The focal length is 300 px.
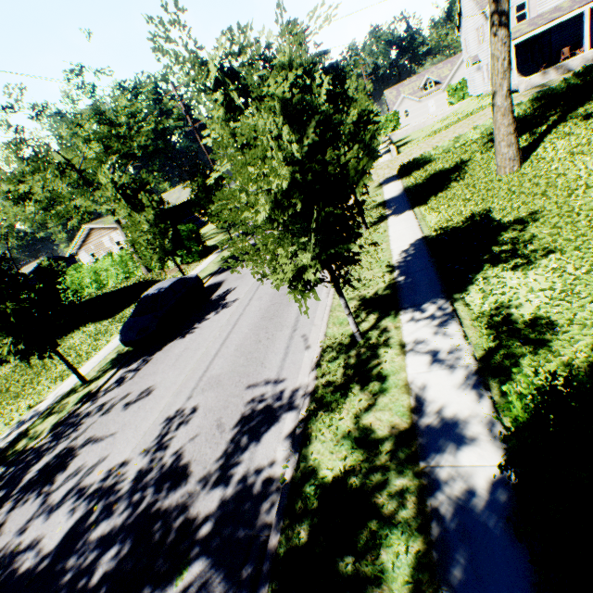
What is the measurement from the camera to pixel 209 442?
20.7 feet

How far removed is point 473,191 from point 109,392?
15.7 m

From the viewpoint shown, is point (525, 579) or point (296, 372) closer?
point (525, 579)

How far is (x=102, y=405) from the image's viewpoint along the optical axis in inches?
385

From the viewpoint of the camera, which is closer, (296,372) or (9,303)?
(296,372)

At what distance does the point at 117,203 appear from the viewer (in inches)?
615

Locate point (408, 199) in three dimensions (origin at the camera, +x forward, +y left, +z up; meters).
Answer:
(15.19, -5.72, 4.96)

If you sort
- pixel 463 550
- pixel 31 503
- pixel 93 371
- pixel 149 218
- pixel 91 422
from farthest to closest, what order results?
pixel 149 218
pixel 93 371
pixel 91 422
pixel 31 503
pixel 463 550

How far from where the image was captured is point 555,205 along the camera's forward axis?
320 inches

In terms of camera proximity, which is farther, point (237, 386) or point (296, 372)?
point (237, 386)

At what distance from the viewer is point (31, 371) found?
15.7m

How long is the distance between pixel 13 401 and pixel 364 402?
16180mm

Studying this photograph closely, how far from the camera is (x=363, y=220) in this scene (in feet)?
44.1

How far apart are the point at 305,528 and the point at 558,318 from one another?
5352mm

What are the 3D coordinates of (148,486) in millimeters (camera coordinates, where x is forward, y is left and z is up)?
(5934, 2958, -3810)

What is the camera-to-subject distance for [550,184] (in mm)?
8961

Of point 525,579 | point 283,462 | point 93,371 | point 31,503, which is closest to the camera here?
point 525,579

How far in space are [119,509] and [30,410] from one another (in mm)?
9234

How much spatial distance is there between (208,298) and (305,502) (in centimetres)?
1197

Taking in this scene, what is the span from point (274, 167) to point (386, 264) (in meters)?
6.30

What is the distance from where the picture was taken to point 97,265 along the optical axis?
2905cm

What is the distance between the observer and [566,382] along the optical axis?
8.47ft

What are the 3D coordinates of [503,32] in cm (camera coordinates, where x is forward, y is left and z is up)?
(965, -674, 858)
